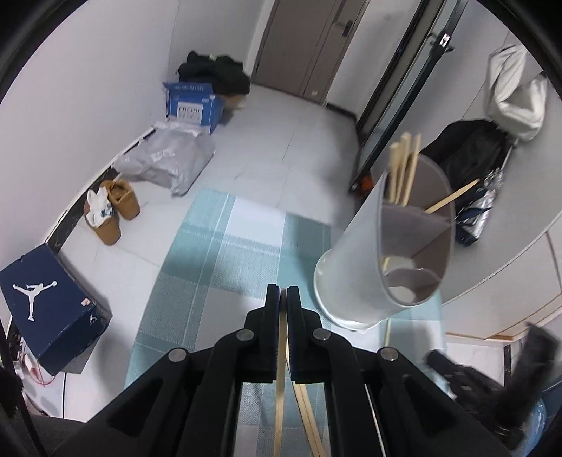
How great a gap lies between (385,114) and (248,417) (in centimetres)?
173.3

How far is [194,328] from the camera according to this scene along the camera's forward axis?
0.201m

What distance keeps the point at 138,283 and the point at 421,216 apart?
0.748 metres

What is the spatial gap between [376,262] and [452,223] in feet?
0.386

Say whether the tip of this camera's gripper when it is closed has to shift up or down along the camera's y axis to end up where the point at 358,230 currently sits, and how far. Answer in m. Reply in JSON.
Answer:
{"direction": "up", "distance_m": 0.043}

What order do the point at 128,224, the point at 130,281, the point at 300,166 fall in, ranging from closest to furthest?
the point at 130,281
the point at 128,224
the point at 300,166

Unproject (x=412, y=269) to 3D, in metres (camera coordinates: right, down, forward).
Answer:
(0.124, 0.027, 0.176)

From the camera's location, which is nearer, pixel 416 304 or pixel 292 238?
pixel 416 304

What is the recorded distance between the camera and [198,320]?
207 millimetres

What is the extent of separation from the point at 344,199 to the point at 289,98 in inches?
60.58

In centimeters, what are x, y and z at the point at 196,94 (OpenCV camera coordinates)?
(-44.2, -77.1, 89.6)

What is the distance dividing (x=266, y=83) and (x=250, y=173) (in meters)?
1.745

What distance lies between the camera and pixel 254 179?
101.6 centimetres

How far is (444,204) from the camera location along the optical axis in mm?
178

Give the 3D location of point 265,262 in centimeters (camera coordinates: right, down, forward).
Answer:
(-1.8, 2.8, 27.0)

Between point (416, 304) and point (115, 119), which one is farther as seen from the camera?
point (115, 119)

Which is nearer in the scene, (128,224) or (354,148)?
(128,224)

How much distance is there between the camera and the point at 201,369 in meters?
0.064

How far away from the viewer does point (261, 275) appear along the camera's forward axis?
0.259m

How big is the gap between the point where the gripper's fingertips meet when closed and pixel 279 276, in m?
0.135

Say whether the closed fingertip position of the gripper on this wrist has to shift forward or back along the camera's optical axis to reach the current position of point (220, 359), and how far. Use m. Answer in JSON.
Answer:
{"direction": "back", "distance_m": 0.066}

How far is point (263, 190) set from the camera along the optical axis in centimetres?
99.1

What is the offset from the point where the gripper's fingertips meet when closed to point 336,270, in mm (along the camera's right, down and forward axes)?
(58, -4, 84)

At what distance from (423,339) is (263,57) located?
2647 millimetres

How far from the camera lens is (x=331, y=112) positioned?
2.034m

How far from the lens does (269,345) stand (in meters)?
0.076

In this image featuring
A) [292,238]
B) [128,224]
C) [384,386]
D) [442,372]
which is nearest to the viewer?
[384,386]
